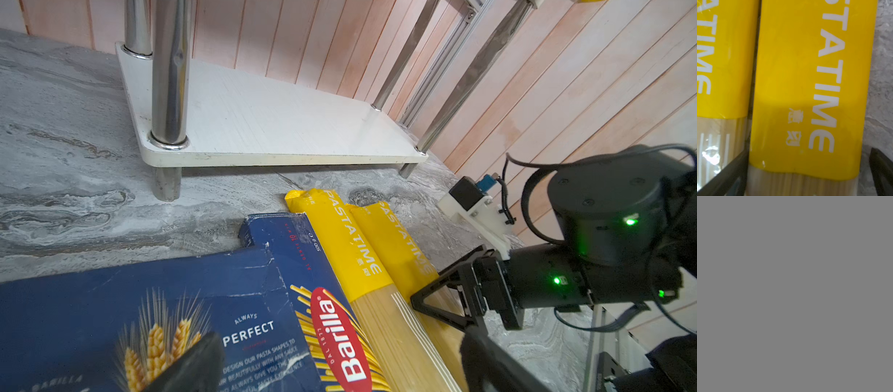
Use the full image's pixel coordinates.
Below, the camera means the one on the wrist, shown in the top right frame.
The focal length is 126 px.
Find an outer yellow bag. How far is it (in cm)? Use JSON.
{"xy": [809, 72], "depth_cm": 7.7}
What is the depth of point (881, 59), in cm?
9.7
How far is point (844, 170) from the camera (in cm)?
7.7
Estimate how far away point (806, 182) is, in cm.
7.8
